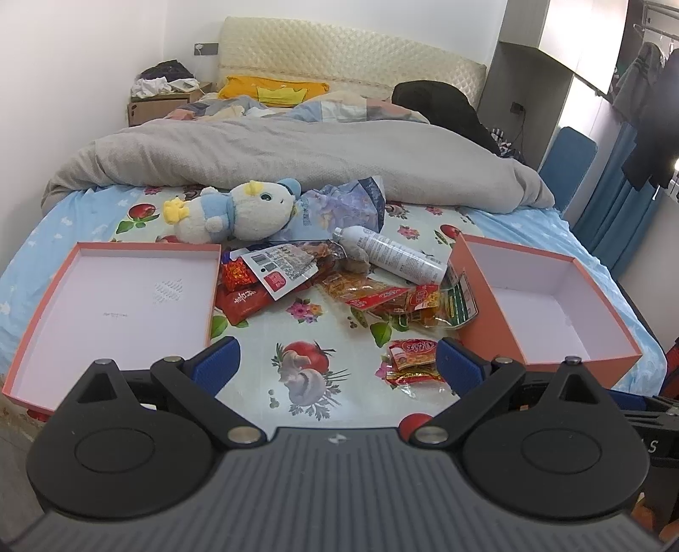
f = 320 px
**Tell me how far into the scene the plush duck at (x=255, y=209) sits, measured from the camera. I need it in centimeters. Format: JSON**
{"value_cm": 54}

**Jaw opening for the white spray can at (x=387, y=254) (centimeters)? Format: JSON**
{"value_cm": 6}

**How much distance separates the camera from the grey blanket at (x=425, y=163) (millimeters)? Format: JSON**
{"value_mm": 908}

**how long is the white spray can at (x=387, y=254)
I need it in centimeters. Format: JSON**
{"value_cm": 23}

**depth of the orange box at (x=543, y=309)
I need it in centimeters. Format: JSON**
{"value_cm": 61}

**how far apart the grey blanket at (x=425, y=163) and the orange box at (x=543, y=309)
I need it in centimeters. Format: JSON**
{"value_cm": 55}

